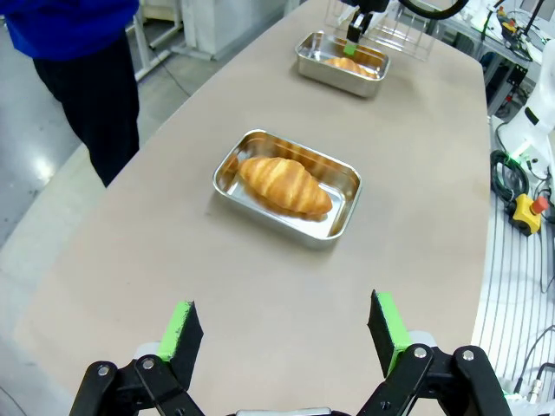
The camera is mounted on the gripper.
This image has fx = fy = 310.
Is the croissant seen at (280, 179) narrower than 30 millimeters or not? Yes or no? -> no
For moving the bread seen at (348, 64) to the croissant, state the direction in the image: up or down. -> down
